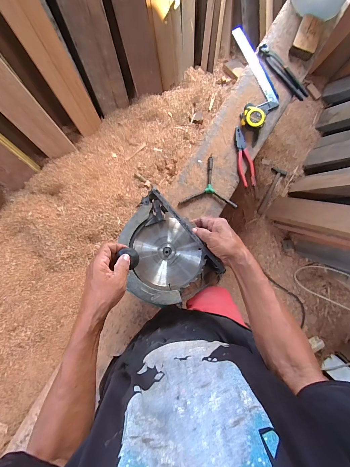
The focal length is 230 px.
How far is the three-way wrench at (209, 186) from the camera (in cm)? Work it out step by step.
Edges: (178, 204), (236, 204)
Actual size parallel to the image plane ≈ 18.3 cm
Size in pixels = 236 − 178 = 58 px
Depth = focal length × actual size / size in pixels = 230 × 18.3 / 58 = 72.6 cm
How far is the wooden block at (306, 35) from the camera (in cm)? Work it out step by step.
Edges: (315, 17), (299, 58)
Actual size parallel to the image plane ≈ 14.4 cm
Size in pixels = √((315 − 299)² + (58 − 17)²) = 44 px
Depth = focal length × actual size / size in pixels = 230 × 14.4 / 44 = 75.3 cm
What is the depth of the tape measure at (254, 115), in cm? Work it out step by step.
Edges: (240, 116), (266, 116)
Actual size parallel to the image plane ≈ 8.1 cm
Size in pixels = 266 − 240 = 26 px
Depth = focal length × actual size / size in pixels = 230 × 8.1 / 26 = 71.7 cm
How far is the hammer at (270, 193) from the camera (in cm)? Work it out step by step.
Edges: (276, 167), (260, 215)
Actual size parallel to the image plane ≈ 30.4 cm
Size in pixels = √((276 − 260)² + (215 − 167)²) = 51 px
Depth = focal length × actual size / size in pixels = 230 × 30.4 / 51 = 137.1 cm
